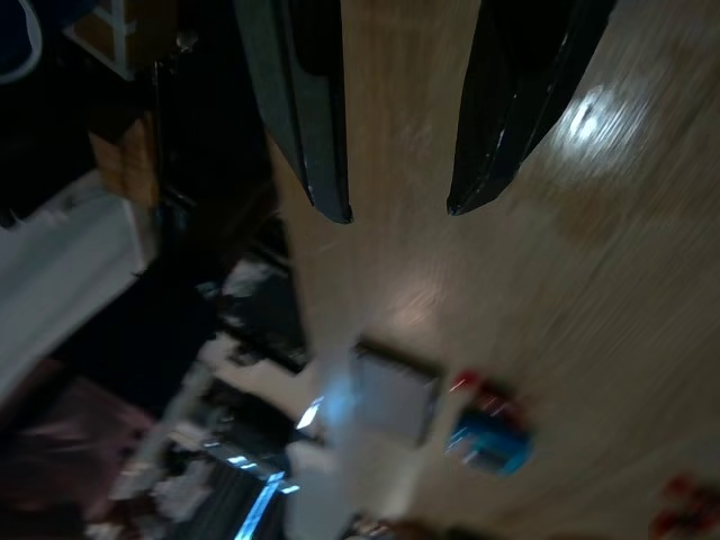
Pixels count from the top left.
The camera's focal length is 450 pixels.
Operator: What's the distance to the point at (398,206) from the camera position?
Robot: 22.1 cm
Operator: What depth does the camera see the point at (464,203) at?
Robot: 10.2 cm
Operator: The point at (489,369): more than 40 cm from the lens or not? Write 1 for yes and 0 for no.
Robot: 0
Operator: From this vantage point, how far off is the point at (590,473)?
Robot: 35.8 cm
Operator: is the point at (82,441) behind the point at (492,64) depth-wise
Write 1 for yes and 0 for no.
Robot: 1
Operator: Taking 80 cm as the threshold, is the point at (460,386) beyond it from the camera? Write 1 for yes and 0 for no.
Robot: 0
